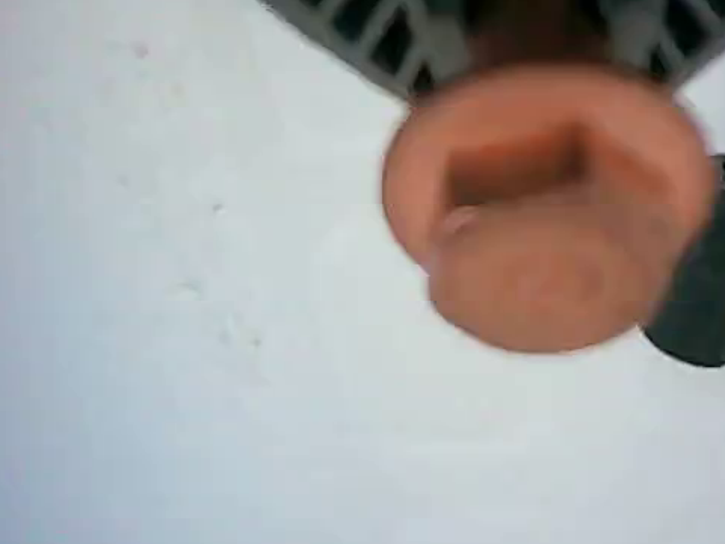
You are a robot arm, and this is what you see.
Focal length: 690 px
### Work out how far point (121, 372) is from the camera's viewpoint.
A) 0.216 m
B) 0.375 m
A

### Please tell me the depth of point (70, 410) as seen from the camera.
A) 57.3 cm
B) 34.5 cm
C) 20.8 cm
C

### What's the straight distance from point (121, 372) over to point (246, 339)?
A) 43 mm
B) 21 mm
A

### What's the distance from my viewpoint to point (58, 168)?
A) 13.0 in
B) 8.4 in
B

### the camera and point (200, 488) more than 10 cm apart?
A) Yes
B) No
A

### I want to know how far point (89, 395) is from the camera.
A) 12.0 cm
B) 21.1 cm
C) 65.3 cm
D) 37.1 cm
B

